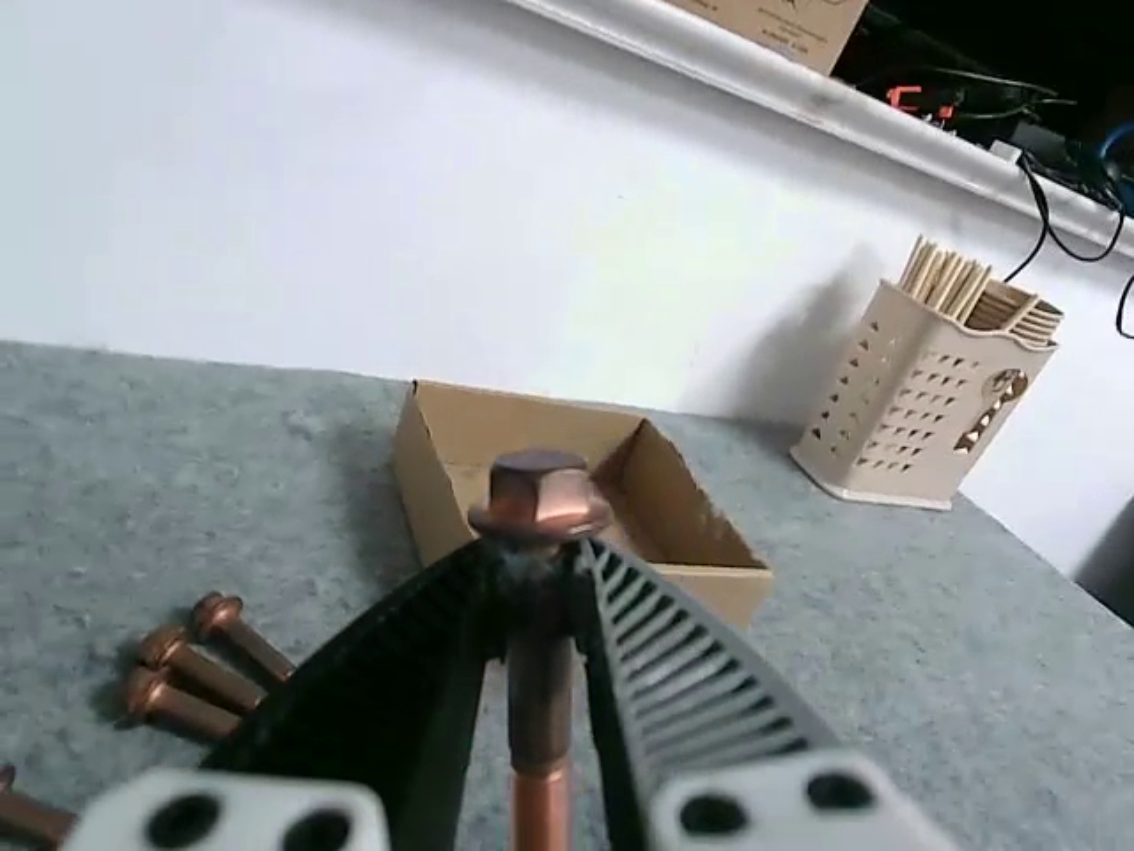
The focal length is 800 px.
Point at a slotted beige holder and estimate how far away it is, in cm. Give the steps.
Pixel: (924, 390)
Edges: (870, 500), (962, 326)
Span in the image = √((962 - 870)² + (500 - 326)²) = 197 px
Real span ≈ 15.9 cm
Distance = focal length · real span / span in the image = 800 · 15.9 / 197 = 64.6 cm
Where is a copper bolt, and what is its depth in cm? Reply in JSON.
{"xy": [163, 648], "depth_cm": 28.0}
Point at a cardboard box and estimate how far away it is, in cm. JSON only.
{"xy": [454, 429], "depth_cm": 46.1}
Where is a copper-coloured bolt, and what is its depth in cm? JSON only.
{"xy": [215, 612], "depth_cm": 30.3}
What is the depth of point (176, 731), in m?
0.27
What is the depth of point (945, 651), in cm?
49.8
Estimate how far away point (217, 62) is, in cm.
41.7
